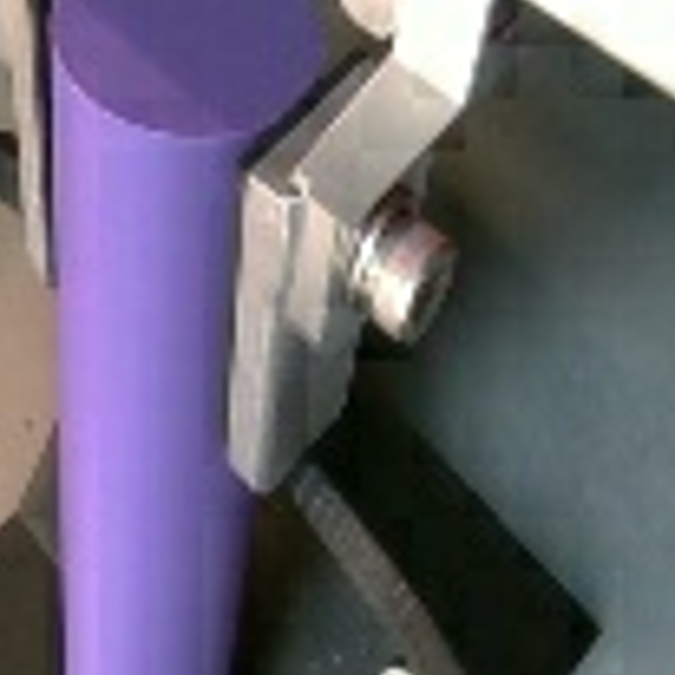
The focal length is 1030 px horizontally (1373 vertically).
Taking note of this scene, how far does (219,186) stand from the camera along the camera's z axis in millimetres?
120

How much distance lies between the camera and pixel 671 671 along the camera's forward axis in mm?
205

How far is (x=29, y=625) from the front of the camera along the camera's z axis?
0.24 metres

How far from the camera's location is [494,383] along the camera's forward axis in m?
0.22

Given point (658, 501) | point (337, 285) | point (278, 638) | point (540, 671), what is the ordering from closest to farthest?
point (337, 285) < point (540, 671) < point (658, 501) < point (278, 638)

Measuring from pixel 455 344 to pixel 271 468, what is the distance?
3.47 inches

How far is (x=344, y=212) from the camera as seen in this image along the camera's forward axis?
10.8cm

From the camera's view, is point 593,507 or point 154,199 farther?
point 593,507

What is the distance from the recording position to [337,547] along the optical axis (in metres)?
0.17

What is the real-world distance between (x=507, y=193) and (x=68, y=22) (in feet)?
0.38

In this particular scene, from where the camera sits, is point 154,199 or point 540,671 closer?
point 154,199

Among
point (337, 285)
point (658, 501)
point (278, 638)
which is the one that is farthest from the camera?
point (278, 638)

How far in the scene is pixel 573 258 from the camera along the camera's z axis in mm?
213

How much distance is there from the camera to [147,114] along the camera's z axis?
11.6 cm

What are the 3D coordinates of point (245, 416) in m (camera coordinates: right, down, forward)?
(-0.012, 0.008, 0.136)

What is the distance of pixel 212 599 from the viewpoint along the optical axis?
169 millimetres

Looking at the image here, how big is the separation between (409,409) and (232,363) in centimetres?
9.4

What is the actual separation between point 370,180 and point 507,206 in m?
0.11

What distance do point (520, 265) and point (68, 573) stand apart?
0.10m

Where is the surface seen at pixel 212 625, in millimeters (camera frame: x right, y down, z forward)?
(-21, 37, 174)

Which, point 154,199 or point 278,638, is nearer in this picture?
point 154,199

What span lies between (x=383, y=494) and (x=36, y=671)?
0.10 meters

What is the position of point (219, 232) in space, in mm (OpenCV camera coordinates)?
(-14, -9, 124)
